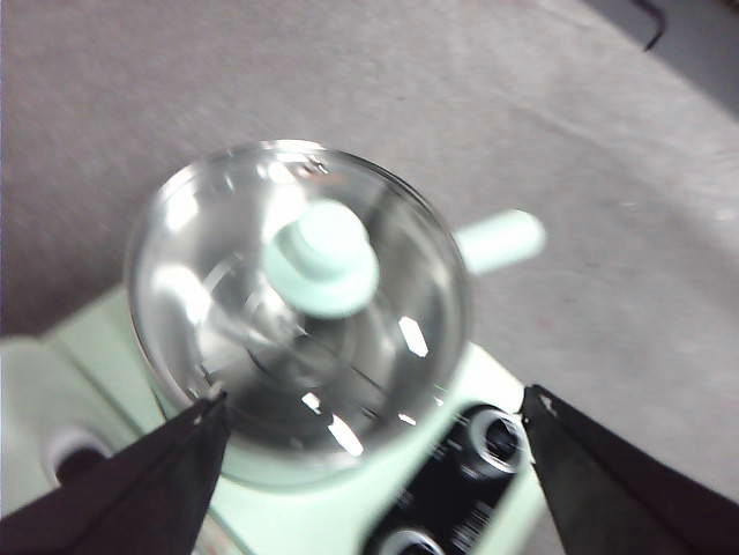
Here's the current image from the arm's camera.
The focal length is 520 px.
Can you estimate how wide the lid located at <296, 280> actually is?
15.4 centimetres
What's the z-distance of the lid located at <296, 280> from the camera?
21.5 centimetres
